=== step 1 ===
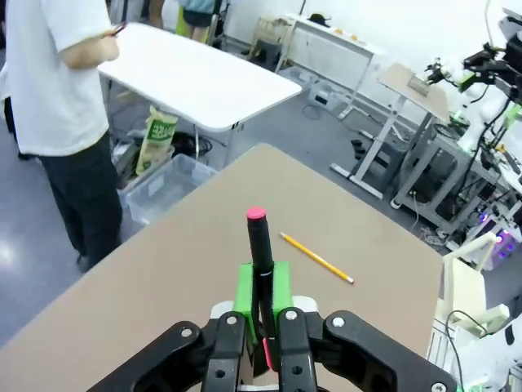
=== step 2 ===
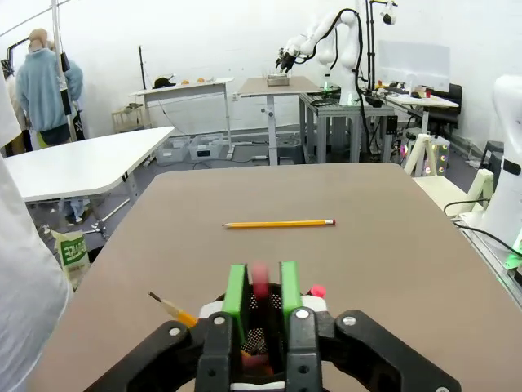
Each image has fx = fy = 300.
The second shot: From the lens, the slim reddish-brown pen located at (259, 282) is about fourteen centimetres away.
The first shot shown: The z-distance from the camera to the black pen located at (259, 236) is fourteen centimetres.
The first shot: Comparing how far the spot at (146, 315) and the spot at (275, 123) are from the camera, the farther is the spot at (275, 123).
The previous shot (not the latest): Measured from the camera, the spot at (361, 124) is three hundred thirty-five centimetres away.
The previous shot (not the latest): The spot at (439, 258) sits sixty-nine centimetres from the camera.
